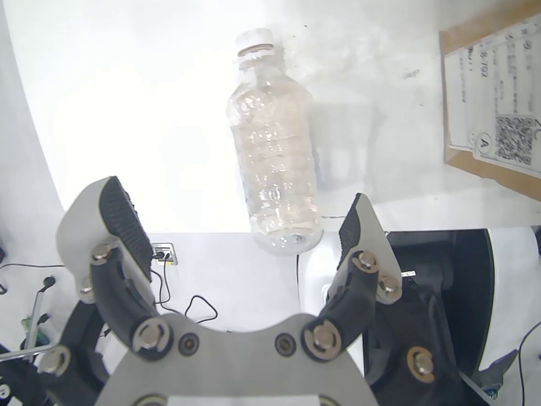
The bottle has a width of 2.5 inches.
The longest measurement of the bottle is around 7.1 inches.
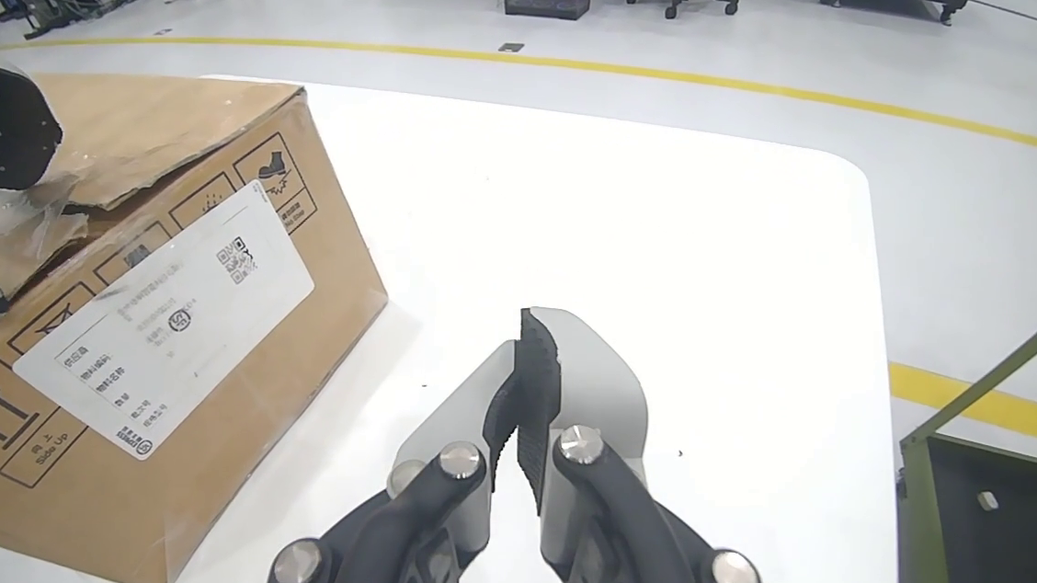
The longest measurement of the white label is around 4.8 inches.
